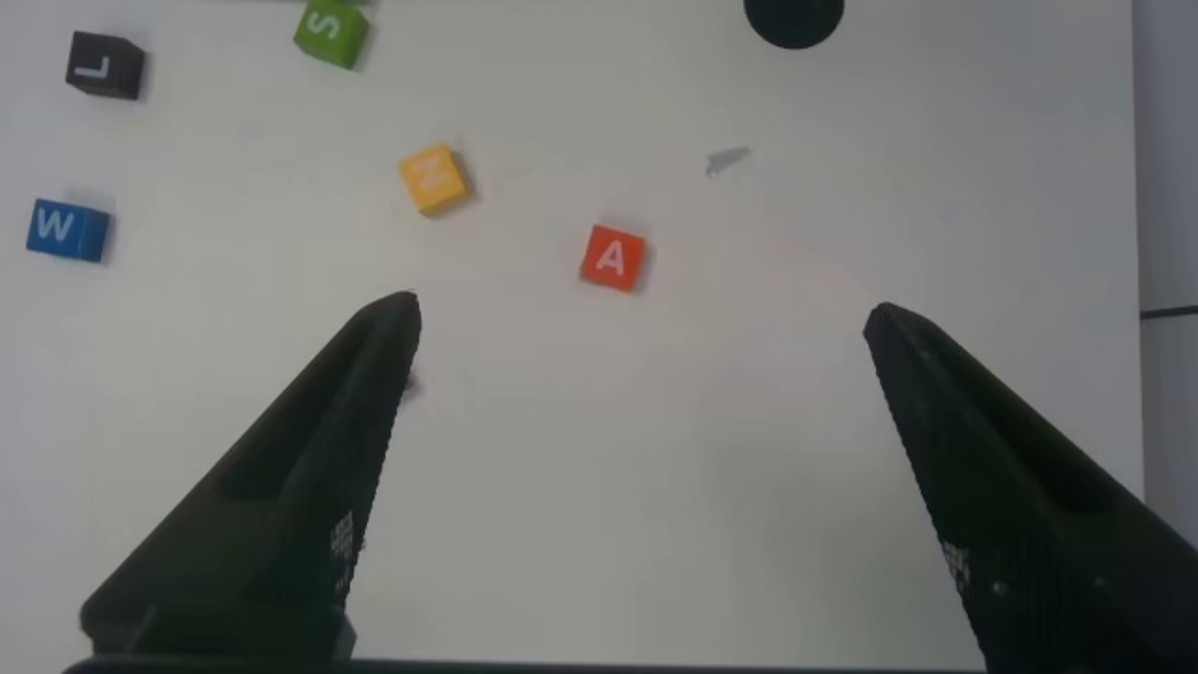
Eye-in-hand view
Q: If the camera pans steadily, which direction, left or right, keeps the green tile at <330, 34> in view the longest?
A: left
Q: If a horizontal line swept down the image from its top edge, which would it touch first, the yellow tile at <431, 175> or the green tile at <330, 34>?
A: the green tile
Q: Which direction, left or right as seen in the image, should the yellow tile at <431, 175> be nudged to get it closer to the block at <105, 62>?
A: left
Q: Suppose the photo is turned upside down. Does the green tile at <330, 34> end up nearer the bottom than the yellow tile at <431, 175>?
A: yes
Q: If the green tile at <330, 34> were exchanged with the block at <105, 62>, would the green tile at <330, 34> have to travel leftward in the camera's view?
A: yes
